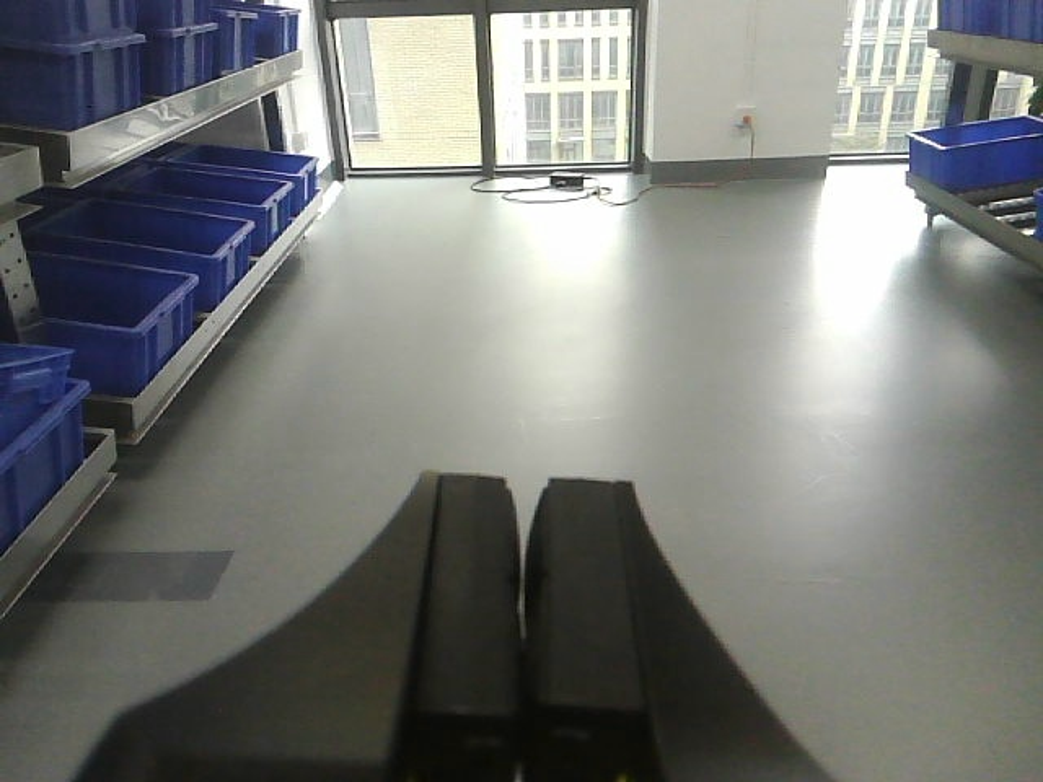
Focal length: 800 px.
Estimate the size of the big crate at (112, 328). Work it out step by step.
True size ≈ 31.6 cm
Edges: (44, 319), (184, 339)
Size in the image = √((184 − 44)² + (339 − 319)²) = 141 px
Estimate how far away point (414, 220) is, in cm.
372.8
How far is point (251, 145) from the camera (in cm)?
336.0
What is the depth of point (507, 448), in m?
1.859
